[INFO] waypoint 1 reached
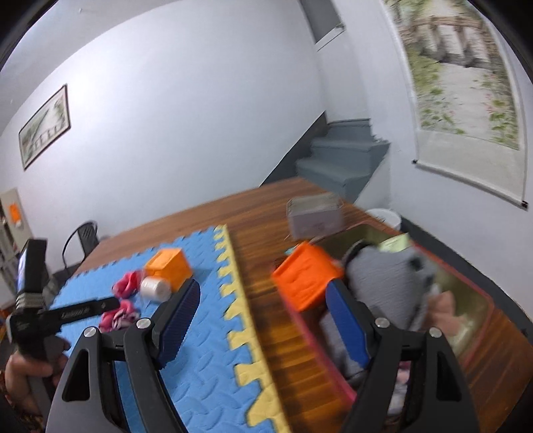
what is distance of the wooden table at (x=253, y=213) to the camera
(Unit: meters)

0.591 m

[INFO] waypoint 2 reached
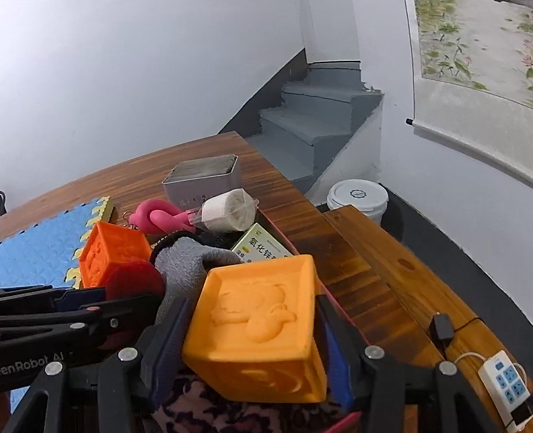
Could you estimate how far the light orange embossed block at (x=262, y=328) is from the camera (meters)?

0.093 m

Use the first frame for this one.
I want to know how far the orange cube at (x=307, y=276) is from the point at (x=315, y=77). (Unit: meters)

2.268 m

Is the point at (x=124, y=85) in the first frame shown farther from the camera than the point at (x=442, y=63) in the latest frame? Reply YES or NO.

YES

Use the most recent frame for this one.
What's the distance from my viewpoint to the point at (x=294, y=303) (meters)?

0.102 m

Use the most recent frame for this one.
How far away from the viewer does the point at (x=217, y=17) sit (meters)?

1.529 m

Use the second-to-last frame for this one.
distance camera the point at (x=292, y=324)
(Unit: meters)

0.236 m

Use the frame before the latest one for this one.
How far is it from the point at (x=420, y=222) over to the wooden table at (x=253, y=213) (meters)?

1.184 m

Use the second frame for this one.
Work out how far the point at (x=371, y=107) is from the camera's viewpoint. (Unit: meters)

1.231 m

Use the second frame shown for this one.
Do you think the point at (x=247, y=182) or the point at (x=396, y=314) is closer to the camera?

the point at (x=396, y=314)

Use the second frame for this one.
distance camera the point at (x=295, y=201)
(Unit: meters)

0.395 m

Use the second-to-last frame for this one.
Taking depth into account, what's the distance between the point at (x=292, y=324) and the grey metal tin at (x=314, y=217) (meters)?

0.216 m

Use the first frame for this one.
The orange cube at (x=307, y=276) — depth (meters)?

0.195 m

